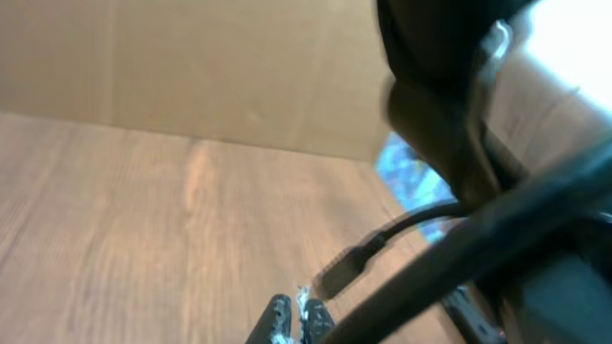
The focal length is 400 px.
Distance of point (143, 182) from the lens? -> Approximately 641 mm
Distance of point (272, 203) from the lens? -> Approximately 694 mm
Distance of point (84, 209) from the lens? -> Approximately 551 mm
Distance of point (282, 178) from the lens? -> Approximately 775 mm
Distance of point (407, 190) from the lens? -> Approximately 1045 mm
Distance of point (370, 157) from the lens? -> Approximately 948 mm
